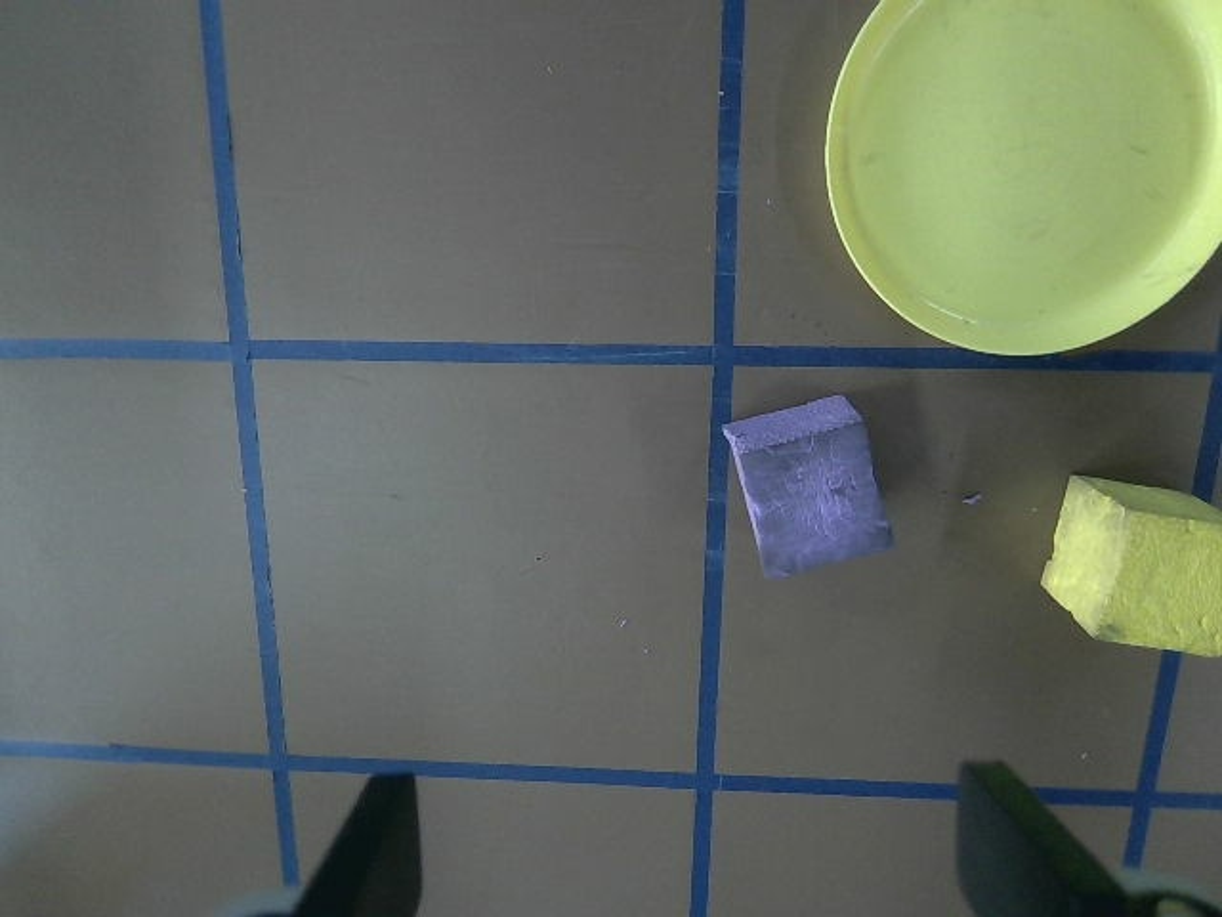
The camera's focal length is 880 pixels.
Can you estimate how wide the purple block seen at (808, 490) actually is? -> About 2 inches.
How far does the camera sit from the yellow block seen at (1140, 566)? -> About 15 inches.
